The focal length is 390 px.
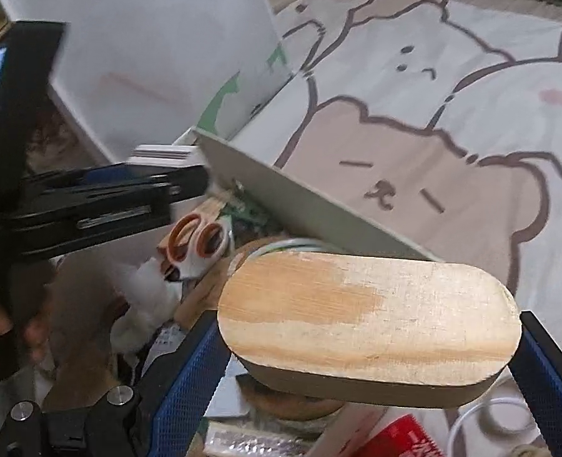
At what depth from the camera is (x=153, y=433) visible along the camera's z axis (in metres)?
0.071

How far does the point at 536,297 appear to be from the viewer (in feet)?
0.847

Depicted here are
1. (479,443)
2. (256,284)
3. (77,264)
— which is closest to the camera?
(256,284)

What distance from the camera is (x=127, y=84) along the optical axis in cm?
35.5

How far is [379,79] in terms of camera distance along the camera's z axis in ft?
1.505

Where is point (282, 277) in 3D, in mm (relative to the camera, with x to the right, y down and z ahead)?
(0, 14, 112)

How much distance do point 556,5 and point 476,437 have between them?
24.86 inches

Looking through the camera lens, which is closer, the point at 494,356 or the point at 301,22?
the point at 494,356

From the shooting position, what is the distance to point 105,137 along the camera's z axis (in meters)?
0.374

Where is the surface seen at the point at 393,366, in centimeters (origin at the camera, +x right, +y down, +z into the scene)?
(2.7, 3.5, 8.9)

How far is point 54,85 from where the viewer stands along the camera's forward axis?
0.316 m

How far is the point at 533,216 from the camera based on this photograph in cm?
29.4

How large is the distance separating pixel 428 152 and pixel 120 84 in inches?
12.97

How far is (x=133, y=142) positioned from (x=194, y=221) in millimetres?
120

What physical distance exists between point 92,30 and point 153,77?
0.286 feet

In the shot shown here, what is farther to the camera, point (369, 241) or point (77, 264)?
point (77, 264)

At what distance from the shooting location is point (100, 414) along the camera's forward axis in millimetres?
74

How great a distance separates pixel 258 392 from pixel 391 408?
0.344 ft

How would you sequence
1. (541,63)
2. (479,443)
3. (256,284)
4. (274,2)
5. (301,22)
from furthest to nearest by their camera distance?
(274,2)
(301,22)
(541,63)
(479,443)
(256,284)

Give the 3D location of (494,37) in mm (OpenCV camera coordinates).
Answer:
(284, -267, 425)

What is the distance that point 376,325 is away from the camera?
3.81 inches
